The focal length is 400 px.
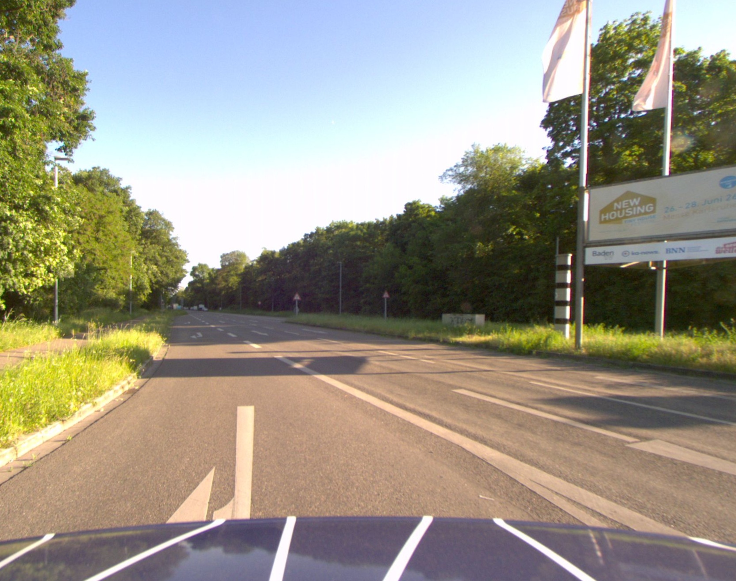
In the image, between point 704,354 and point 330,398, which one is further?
point 704,354

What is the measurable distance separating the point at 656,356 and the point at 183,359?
1260 cm

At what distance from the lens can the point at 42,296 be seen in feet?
53.1

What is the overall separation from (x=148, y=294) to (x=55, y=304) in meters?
44.3

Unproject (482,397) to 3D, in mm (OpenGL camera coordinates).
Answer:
(1990, -1963, -7752)

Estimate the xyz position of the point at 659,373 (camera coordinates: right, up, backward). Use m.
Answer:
(6.09, -1.83, -9.94)

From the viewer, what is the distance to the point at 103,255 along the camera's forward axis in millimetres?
39081

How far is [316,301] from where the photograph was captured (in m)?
71.5

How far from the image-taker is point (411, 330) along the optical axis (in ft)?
63.9

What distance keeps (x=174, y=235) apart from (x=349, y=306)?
35.1m

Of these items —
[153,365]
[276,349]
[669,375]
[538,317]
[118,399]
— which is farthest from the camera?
[538,317]

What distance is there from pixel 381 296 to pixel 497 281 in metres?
18.8

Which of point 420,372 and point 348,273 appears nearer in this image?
point 420,372

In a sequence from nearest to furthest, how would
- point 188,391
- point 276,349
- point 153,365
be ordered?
point 188,391, point 153,365, point 276,349

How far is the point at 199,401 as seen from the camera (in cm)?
677

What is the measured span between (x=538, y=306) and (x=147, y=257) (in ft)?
197

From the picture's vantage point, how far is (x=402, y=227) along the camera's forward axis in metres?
61.8

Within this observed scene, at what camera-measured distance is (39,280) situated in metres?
17.0

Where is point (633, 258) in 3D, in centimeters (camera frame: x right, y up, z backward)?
(656, 76, -1185)

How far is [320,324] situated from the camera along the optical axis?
29715 millimetres

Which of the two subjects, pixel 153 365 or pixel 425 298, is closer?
pixel 153 365

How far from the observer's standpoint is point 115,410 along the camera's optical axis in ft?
20.0

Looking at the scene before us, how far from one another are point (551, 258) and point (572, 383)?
93.5 feet
